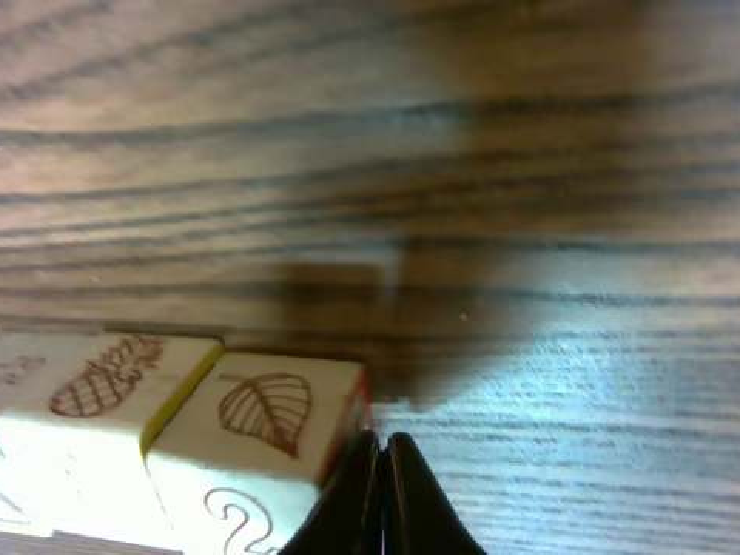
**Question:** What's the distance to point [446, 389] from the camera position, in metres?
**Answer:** 0.10

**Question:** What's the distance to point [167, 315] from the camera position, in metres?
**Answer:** 0.11

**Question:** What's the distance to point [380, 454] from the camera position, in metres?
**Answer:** 0.09

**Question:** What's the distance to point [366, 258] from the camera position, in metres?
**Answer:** 0.09

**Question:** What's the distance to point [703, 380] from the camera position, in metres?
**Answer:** 0.09

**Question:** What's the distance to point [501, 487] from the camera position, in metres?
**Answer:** 0.11

